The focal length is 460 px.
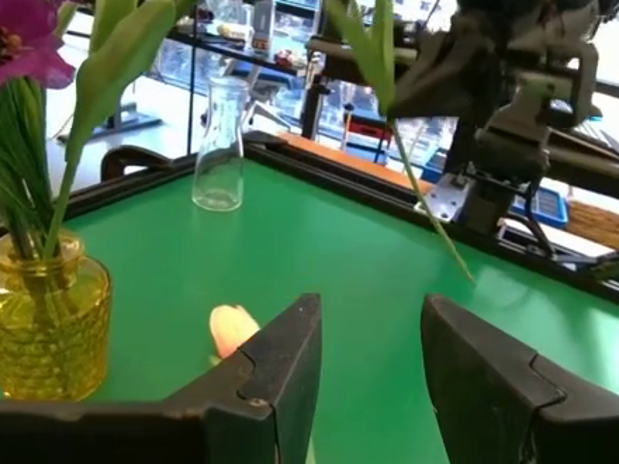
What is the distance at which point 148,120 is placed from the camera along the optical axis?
10.852ft

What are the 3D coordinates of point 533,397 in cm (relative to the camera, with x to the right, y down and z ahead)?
(3.0, 2.2, 6.0)

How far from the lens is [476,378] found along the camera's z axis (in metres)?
0.073

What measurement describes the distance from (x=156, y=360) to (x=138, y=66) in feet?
0.762

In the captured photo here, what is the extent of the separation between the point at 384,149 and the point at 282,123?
878mm

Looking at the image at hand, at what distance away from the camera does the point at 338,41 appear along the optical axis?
958 millimetres

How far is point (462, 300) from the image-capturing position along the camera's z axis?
0.466 meters

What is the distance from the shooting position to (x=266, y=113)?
3512 millimetres

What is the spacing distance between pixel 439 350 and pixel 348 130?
123.47 inches

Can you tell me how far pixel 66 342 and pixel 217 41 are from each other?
2011mm

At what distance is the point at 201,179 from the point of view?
1.749 ft

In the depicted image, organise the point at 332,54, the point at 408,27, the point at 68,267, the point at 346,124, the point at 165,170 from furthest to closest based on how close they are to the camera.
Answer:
the point at 346,124, the point at 332,54, the point at 165,170, the point at 408,27, the point at 68,267

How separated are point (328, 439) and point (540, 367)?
25.7cm

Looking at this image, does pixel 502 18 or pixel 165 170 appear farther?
pixel 165 170

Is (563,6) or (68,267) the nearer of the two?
(68,267)

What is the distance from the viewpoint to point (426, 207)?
581 mm

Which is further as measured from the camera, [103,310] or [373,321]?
[373,321]

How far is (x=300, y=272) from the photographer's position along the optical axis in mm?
459

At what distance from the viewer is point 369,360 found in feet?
1.205

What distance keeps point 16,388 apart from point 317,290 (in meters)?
0.250

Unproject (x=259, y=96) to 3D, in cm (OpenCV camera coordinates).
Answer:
(-37.8, -103.2, 349.9)

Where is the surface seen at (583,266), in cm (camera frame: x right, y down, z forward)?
(32.7, 4.1, 53.0)

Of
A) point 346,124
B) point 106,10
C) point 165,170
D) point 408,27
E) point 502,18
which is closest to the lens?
point 106,10
